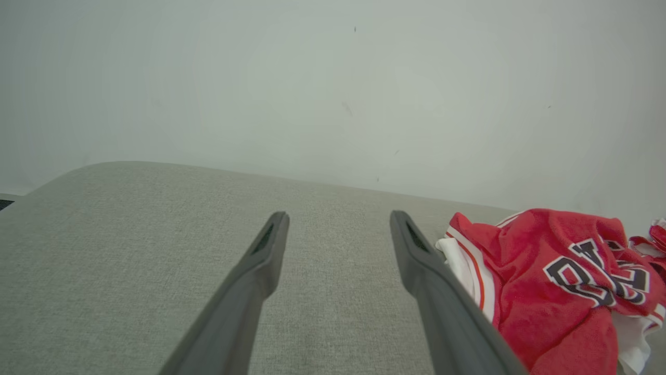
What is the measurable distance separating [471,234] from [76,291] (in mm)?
354

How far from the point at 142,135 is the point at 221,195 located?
0.435 m

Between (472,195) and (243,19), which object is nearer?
(243,19)

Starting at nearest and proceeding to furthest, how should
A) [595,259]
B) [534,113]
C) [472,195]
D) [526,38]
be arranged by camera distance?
[595,259] < [526,38] < [534,113] < [472,195]

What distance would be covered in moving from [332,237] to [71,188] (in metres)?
0.319

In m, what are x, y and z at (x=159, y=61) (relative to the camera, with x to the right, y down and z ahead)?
(-0.367, -0.292, 0.521)

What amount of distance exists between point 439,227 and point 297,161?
1.372 feet

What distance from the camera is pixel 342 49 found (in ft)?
1.803

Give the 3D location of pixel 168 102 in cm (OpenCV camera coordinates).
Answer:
(-37.3, -21.8, 56.1)

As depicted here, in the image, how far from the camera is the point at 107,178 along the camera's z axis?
31.9 cm

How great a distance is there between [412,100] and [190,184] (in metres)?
0.524

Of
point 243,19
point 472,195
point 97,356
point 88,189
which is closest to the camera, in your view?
point 97,356

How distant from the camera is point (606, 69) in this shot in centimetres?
62.6

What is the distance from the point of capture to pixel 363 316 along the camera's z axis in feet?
0.679

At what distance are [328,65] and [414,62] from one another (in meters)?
0.200

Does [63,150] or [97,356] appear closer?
[97,356]

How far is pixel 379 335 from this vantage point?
0.196 m

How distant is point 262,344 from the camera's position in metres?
0.175

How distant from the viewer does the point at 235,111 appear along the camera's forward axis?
1.925 feet

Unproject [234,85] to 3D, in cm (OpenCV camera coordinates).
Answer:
(-22.1, -25.4, 56.0)

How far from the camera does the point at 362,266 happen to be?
25.4 centimetres

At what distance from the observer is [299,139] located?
63.6cm
